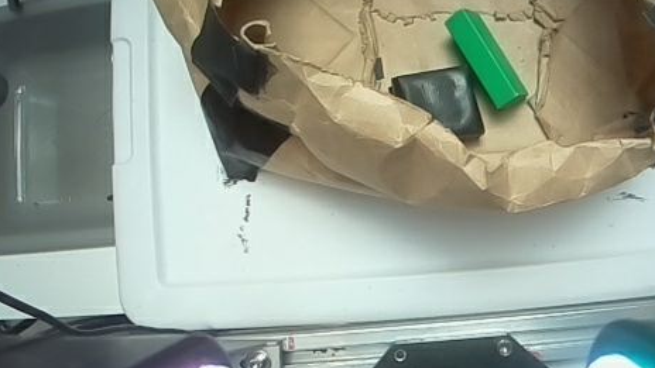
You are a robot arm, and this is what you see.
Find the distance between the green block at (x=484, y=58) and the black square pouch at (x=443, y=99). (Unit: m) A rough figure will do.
0.03 metres

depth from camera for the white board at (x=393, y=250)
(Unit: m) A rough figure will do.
0.29 metres

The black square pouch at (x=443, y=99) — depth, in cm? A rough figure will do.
27 centimetres

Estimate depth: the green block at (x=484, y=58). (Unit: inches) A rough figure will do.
11 inches

